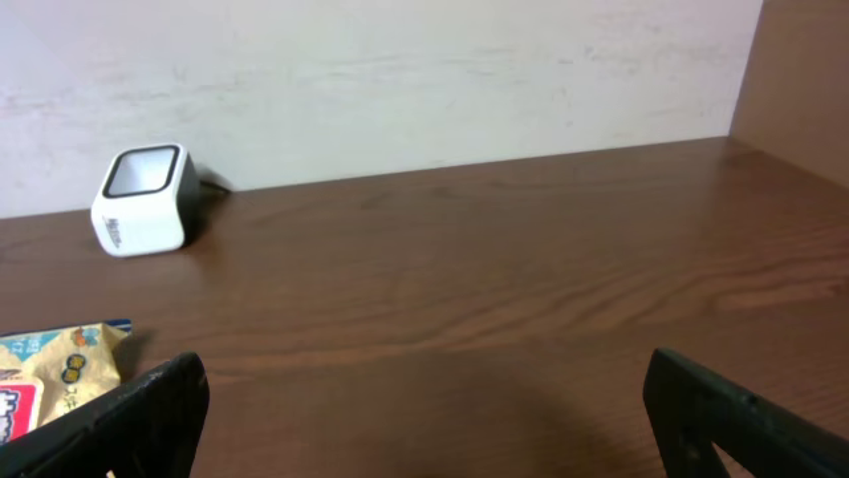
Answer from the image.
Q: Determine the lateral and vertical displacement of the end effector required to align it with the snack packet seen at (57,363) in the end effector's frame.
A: left 23.7 centimeters and down 11.8 centimeters
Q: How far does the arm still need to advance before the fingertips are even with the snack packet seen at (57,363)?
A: about 14.4 centimeters
